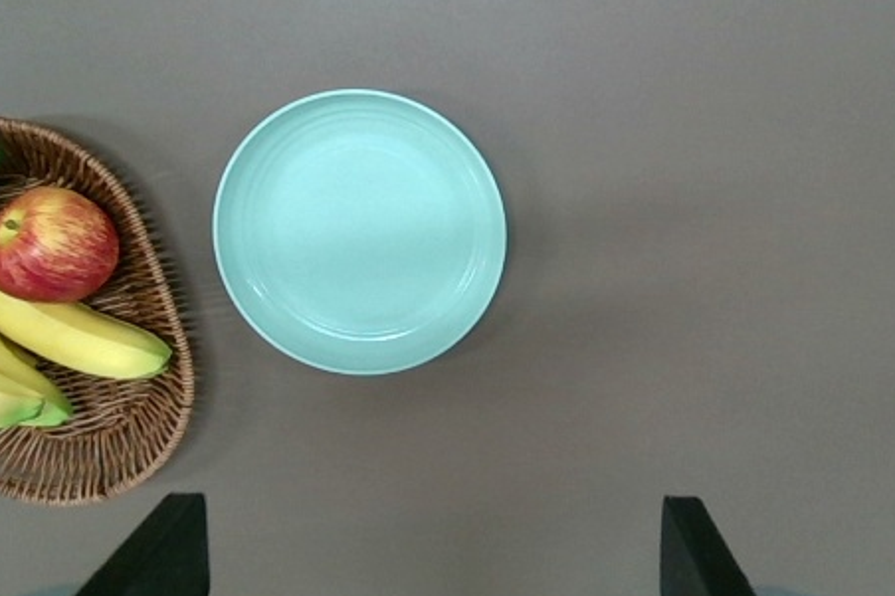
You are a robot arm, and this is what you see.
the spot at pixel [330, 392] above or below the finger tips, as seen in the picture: Above
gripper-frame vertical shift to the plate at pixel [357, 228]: Up 25 mm
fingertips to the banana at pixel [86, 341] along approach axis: 339 mm
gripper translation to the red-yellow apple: Left 256 mm, up 20 mm and forward 303 mm
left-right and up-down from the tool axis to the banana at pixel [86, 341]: Left 255 mm and down 47 mm
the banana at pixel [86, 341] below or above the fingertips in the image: Above
